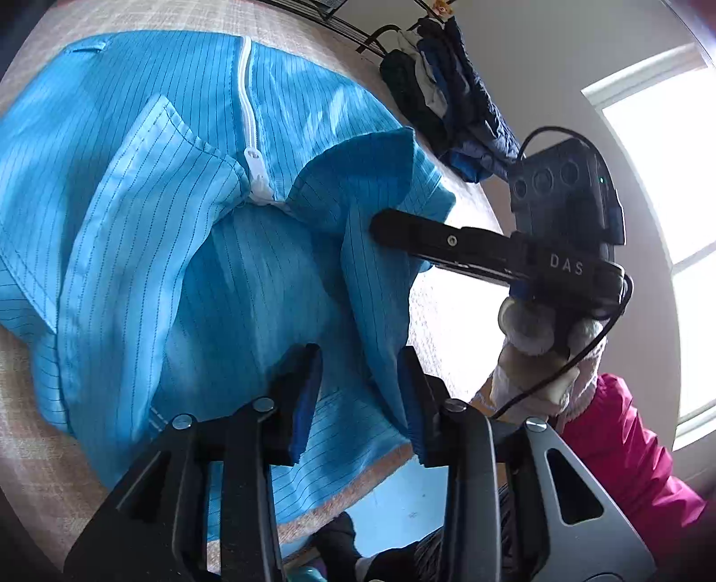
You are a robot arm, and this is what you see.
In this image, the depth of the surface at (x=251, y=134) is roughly 13.8cm.
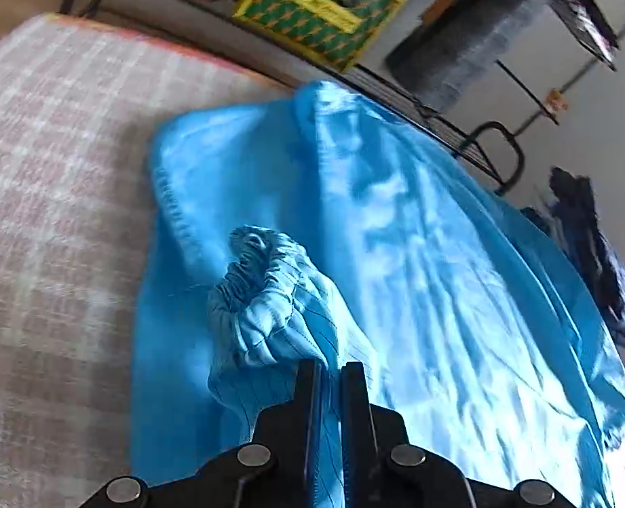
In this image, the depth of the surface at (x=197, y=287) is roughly 27.1cm.
